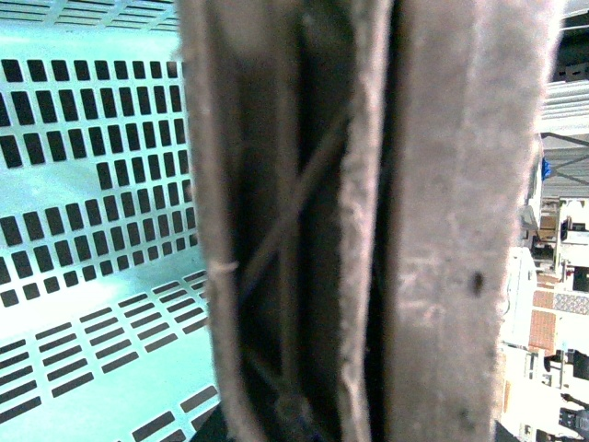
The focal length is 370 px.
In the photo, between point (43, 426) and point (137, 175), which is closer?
point (43, 426)

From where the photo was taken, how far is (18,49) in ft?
0.715

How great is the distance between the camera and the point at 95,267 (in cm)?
28.3

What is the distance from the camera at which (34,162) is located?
24.1 centimetres

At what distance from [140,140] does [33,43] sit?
0.281 ft

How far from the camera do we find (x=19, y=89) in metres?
0.225

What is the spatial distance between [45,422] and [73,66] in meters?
0.216

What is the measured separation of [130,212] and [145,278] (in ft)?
0.198

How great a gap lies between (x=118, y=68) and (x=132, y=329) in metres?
0.189

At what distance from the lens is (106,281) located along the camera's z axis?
0.957 ft

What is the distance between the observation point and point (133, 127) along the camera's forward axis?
0.278 m

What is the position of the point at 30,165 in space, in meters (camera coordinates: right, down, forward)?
(-0.173, -0.040, 0.239)

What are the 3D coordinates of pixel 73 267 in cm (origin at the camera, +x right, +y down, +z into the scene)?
(-16.5, 3.1, 27.3)

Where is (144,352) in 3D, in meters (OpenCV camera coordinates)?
(-0.104, 0.088, 0.254)

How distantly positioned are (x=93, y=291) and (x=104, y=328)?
0.032m

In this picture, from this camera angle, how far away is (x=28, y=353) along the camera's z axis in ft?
0.828

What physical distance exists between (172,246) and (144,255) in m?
0.025

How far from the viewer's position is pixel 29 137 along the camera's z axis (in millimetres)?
235

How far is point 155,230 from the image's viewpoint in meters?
0.310
